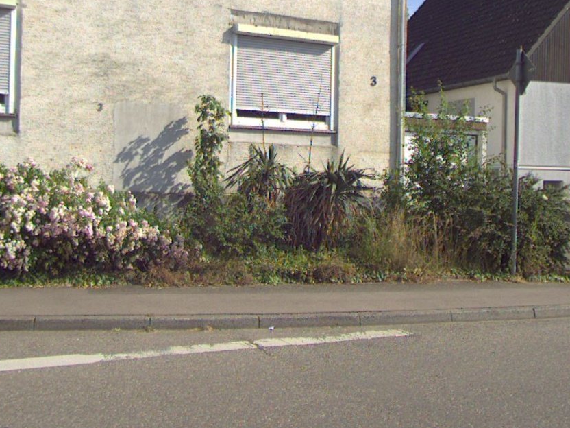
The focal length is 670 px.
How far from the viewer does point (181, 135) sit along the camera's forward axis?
10282 mm

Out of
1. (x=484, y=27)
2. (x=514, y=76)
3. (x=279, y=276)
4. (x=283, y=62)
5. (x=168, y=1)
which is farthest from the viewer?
(x=484, y=27)

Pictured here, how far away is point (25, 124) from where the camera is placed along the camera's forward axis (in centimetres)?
918

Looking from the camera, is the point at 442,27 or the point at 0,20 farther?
the point at 442,27

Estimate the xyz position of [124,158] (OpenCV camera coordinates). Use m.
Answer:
(-2.40, -0.79, 9.87)

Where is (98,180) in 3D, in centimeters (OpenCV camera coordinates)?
(-221, -39, 786)

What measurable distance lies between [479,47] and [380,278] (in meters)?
17.2

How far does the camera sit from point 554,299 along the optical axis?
749cm

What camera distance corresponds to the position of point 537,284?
8.15 meters

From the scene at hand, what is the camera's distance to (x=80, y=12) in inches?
370

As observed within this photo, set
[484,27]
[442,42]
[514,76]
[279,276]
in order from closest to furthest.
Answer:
1. [279,276]
2. [514,76]
3. [484,27]
4. [442,42]

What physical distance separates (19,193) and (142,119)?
3.12 metres

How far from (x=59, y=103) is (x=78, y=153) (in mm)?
1445

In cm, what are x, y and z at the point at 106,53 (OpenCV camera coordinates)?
(-264, -227, 964)

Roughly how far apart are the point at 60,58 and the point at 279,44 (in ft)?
11.8

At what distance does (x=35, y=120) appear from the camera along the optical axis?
363 inches

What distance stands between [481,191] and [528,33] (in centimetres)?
1306

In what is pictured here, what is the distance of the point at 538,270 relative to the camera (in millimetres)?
9133

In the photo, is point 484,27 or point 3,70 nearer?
point 3,70

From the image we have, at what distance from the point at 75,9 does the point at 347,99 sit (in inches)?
189

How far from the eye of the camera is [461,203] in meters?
9.19

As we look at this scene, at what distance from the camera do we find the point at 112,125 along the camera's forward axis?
9.75 meters

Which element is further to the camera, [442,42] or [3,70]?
[442,42]
